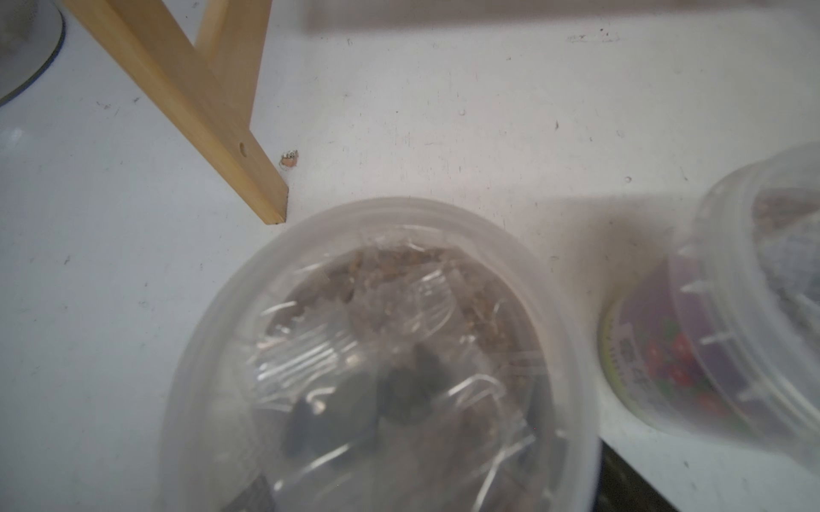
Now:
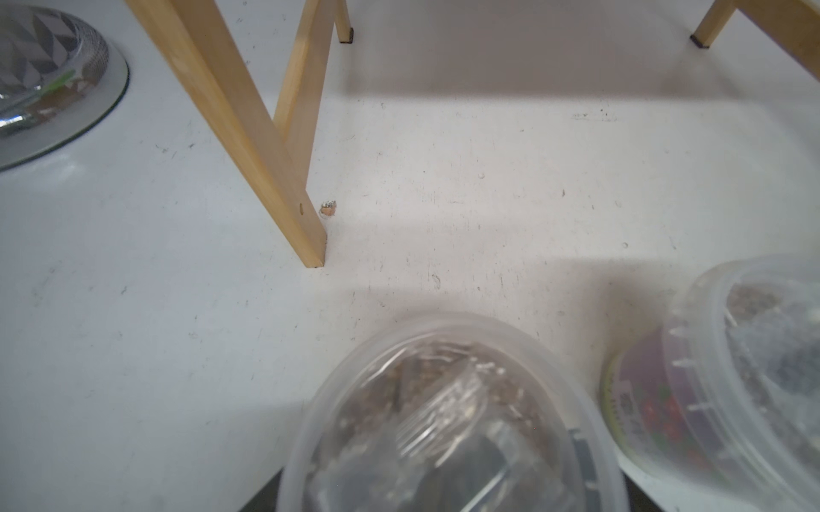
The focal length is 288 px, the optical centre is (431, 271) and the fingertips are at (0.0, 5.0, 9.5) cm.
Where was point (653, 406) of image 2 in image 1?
[658, 348]
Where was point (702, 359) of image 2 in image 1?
[720, 280]
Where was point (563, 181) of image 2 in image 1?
[557, 113]
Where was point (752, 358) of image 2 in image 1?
[787, 276]
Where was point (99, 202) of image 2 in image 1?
[37, 169]
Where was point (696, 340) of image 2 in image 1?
[713, 257]
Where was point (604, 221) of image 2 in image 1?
[605, 154]
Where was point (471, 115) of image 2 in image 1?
[450, 46]
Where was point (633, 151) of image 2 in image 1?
[638, 73]
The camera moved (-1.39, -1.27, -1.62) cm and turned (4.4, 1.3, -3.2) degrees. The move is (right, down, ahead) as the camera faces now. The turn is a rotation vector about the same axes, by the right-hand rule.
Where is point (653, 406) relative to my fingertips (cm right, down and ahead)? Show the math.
Same point in image 1: (658, 348)
Lens distortion: small, but non-square pixels can throw off triangulation
Estimated depth ~ 9.7 cm
Right of the camera ~ 7.5 cm
Down from the camera ~ 4.2 cm
From the fingertips = (right, down, depth) - fingertips = (7.5, 4.2, 9.7) - (0.0, 5.0, 9.5) = (7.5, -0.8, 0.2) cm
Would closing now pinch that exact spot? no
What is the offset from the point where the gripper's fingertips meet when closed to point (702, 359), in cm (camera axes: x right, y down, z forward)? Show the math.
Same point in image 1: (720, 280)
Lens distortion: small, but non-square pixels can throw off triangulation
Estimated depth ~ 7.7 cm
Right of the camera = (x - centre x) * depth / focal length = (702 - 431) * 7.7 / 288 = 7.2 cm
Down from the camera = (y - centre y) * depth / focal length = (359 - 271) * 7.7 / 288 = 2.4 cm
From the fingertips = (right, down, depth) - fingertips = (7.2, 2.4, 7.7) - (0.0, 5.0, 9.5) = (7.2, -2.6, -1.8) cm
Would closing now pinch that exact spot? no
